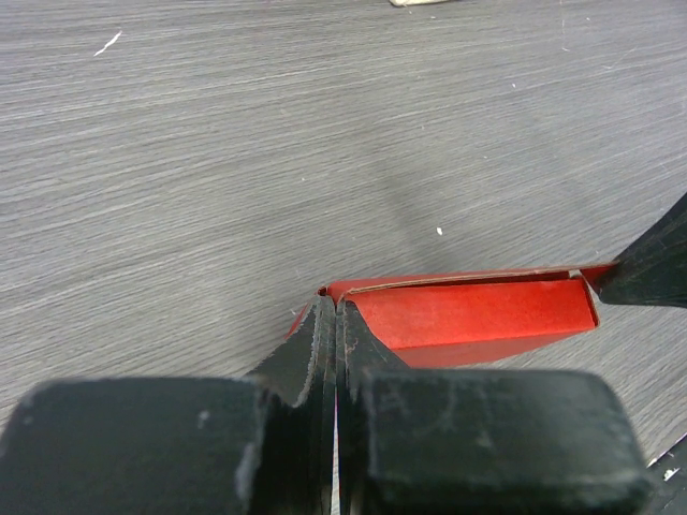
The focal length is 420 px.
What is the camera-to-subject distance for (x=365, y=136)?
11.48 inches

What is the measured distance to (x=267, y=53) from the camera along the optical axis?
29.3 cm

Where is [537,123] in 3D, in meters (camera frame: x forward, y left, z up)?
(0.351, -0.162, 0.114)

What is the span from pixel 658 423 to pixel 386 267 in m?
0.211

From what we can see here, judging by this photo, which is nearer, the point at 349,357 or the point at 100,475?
the point at 100,475

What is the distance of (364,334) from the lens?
10.9cm

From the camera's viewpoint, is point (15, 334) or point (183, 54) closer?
point (15, 334)

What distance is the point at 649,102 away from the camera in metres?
0.414

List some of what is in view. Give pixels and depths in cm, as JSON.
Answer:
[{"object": "box", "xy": [472, 318], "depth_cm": 16.9}]

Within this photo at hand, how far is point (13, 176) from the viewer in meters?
0.214

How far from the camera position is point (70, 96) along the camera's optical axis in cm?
23.9

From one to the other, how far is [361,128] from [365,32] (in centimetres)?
9.5

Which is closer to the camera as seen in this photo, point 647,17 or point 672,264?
point 672,264

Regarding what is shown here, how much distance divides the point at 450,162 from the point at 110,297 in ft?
0.770

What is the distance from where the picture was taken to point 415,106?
31.6 cm

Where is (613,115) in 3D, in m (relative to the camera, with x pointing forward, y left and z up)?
(0.387, -0.250, 0.134)

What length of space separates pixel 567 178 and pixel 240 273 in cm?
26.9

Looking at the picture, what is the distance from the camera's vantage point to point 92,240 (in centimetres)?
21.5
